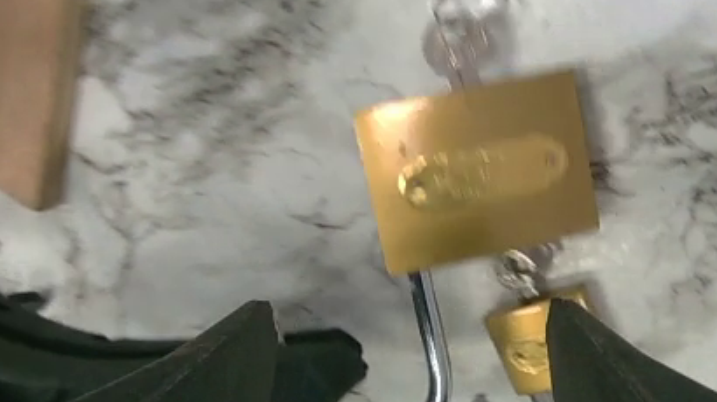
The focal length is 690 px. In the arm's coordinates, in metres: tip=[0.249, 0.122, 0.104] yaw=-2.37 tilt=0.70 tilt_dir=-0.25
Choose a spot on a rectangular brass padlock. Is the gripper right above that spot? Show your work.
Rectangular brass padlock: at (478, 170)
Spot straight below the gripper: (499, 237)
Error right in the image: about -0.007 m
Error up in the image: about 0.020 m
Image right, in the arm's axes = (cos(yaw), sin(yaw)) = (cos(-2.37), sin(-2.37)) = (-0.717, -0.697)
Image up, in the arm's axes = (-sin(yaw), cos(yaw)) = (0.697, -0.717)
Move = error right * image right + error up * image up = -0.007 * (-0.717, -0.697) + 0.020 * (0.697, -0.717) = (0.019, -0.009) m
New position = tip + move = (0.249, 0.122) + (0.019, -0.009) = (0.268, 0.113) m
Distance to move = sqrt(0.019^2 + (-0.009)^2) = 0.021 m
Lined up (within 0.02 m)? 0.021 >= 0.02, so no
